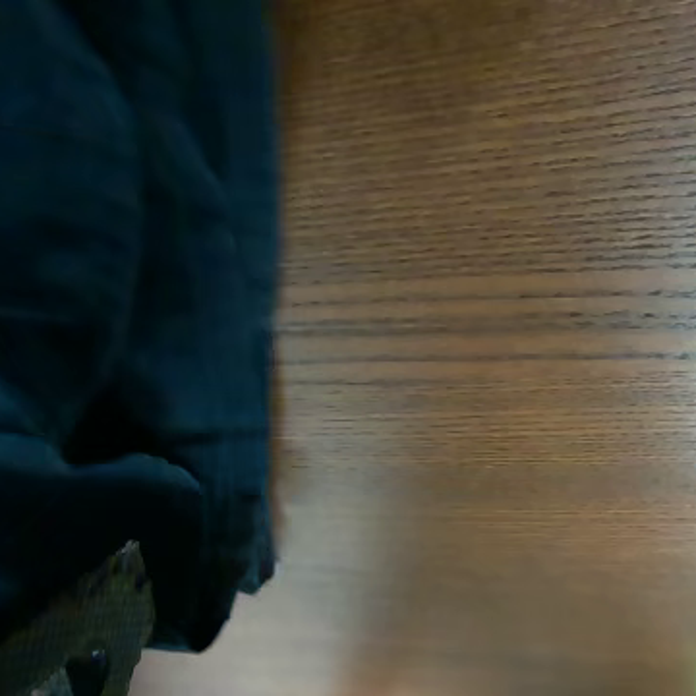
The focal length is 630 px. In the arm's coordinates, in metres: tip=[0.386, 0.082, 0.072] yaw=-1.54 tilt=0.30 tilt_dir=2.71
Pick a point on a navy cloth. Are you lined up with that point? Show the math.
Navy cloth: pixel (53, 176)
Where the gripper would land: (486, 280)
Error right in the picture: about -0.100 m
Error up in the picture: about 0.026 m
Picture right, in the arm's axes = (cos(yaw), sin(yaw)) = (cos(-1.54), sin(-1.54)) = (0.031, -1.000)
Picture up, in the arm's axes = (-sin(yaw), cos(yaw)) = (1.000, 0.031)
Move = error right * picture right + error up * picture up = -0.100 * (0.031, -1.000) + 0.026 * (1.000, 0.031) = (0.023, 0.101) m
Goal = tip + move = (0.386, 0.082) + (0.023, 0.101) = (0.409, 0.183) m
Distance to move = sqrt(0.023^2 + 0.101^2) = 0.104 m
Lined up (within 0.02 m)? 0.104 >= 0.02, so no
